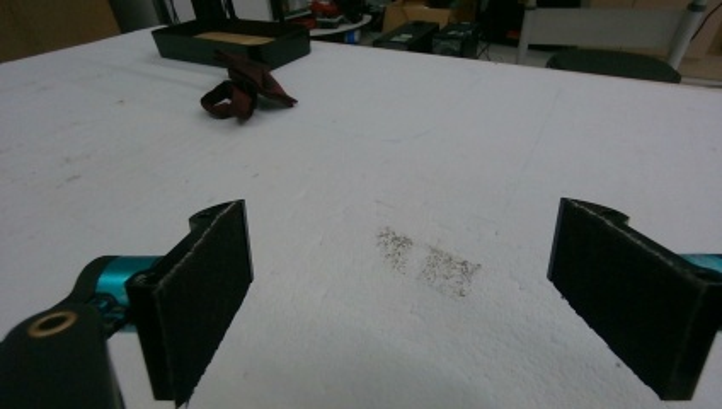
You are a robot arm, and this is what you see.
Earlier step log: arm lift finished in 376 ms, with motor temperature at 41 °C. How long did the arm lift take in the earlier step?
The arm lift took 376 ms.
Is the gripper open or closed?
Open
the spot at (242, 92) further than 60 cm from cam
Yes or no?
No
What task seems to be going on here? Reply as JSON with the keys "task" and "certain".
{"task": "possibly getting ready to pick up or move something on the white table", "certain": false}
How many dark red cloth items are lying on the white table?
Just one
